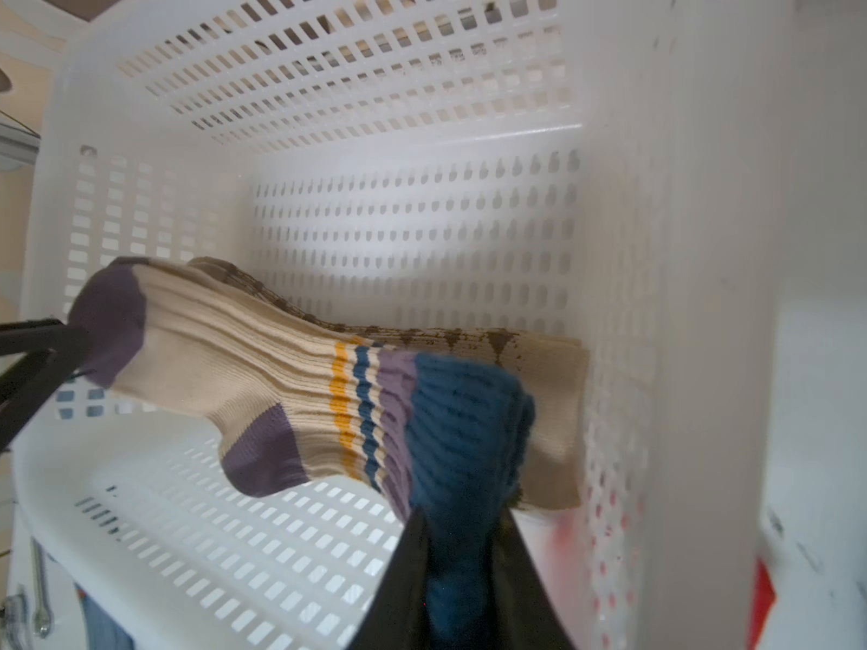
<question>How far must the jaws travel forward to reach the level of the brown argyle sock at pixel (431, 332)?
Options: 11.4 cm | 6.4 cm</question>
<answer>11.4 cm</answer>
